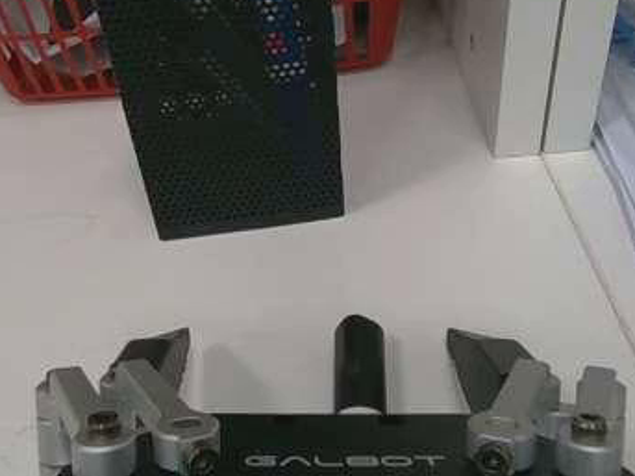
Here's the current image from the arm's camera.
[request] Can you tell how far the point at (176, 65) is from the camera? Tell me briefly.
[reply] The camera sees the point at (176, 65) at a depth of 8.9 inches.
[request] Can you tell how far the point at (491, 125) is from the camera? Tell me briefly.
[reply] The camera sees the point at (491, 125) at a depth of 11.6 inches.
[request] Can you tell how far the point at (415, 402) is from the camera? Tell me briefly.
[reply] The camera sees the point at (415, 402) at a depth of 8.6 inches.
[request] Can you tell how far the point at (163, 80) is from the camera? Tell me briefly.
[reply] The camera sees the point at (163, 80) at a depth of 9.0 inches.
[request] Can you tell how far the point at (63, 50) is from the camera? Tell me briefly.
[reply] The camera sees the point at (63, 50) at a depth of 12.9 inches.
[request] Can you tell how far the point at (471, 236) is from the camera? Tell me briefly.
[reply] The camera sees the point at (471, 236) at a depth of 10.5 inches.
